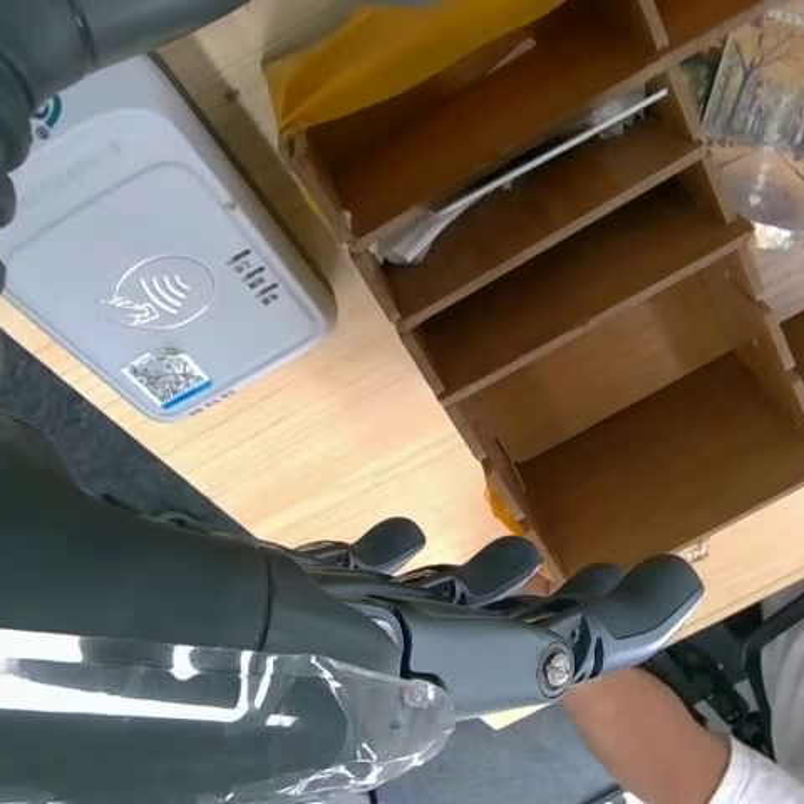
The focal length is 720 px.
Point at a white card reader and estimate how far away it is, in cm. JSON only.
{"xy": [161, 277], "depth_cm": 24.0}
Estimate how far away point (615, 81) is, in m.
0.19
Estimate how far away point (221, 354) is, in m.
0.27
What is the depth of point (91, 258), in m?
0.23
